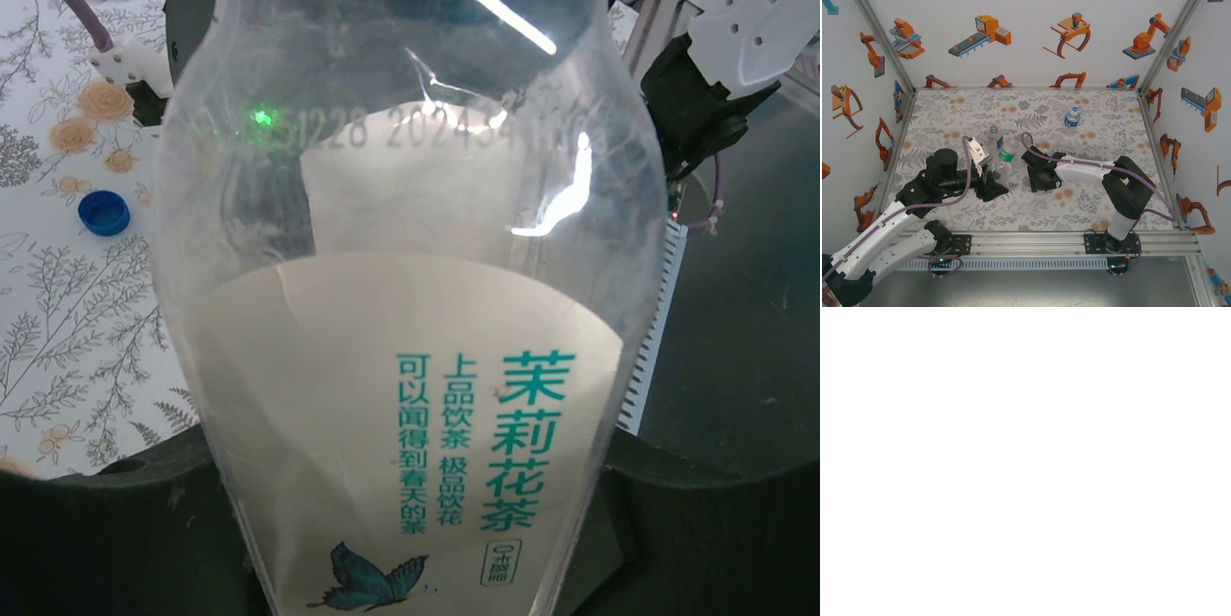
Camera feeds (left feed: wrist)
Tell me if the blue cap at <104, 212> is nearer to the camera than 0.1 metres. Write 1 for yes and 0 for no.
0
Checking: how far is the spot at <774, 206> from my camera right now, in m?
0.556 metres.
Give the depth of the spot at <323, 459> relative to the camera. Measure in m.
0.062 metres.
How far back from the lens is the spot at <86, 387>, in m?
0.321 metres.
